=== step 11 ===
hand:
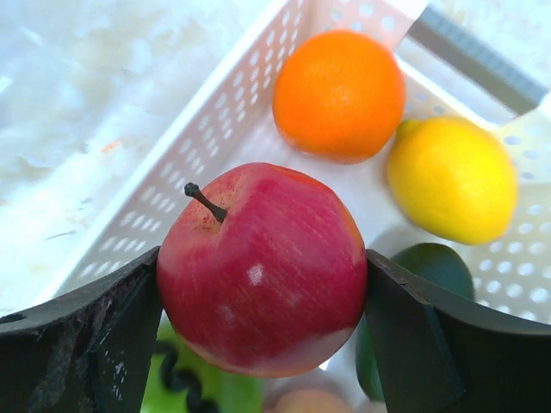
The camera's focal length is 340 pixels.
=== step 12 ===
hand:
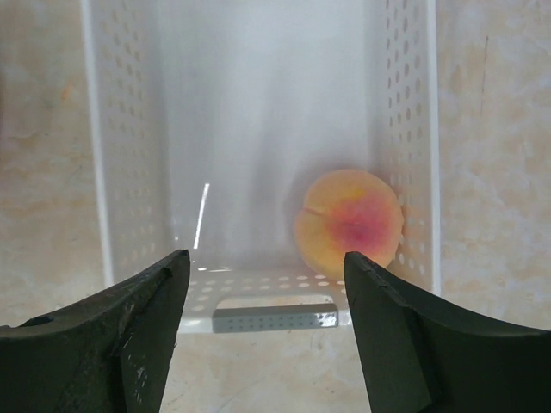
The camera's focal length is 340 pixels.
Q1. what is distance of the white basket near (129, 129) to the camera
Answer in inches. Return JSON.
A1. {"estimate_in": 9.0}

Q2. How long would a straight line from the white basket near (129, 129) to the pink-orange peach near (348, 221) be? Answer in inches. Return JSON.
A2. {"estimate_in": 6.3}

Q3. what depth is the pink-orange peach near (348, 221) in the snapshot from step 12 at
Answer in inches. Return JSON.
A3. {"estimate_in": 8.6}

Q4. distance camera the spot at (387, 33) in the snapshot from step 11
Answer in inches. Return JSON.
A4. {"estimate_in": 7.5}

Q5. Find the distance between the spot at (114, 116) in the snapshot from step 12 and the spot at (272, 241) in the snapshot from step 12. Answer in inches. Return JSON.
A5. {"estimate_in": 6.0}

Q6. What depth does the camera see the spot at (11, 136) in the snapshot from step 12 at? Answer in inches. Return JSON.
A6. {"estimate_in": 11.1}

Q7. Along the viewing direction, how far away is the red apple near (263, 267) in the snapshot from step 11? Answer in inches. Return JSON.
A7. {"estimate_in": 3.9}

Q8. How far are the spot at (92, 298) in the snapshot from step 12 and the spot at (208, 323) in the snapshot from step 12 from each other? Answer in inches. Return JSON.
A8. {"estimate_in": 5.1}

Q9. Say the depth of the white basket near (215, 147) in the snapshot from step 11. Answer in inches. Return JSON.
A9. {"estimate_in": 8.3}

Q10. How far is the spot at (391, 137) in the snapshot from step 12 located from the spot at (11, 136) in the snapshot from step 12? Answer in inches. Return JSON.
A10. {"estimate_in": 12.4}

